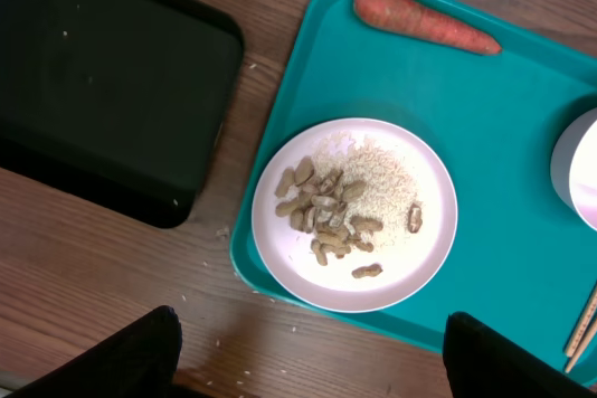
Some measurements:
Operator: Find the depth of the carrot near column 390, row 12.
Robot: about 27.8 centimetres
Operator: width of the white plate near column 323, row 285?
Robot: about 18.7 centimetres
Operator: Give me the depth of the white plate near column 323, row 285.
Robot: about 36.4 centimetres
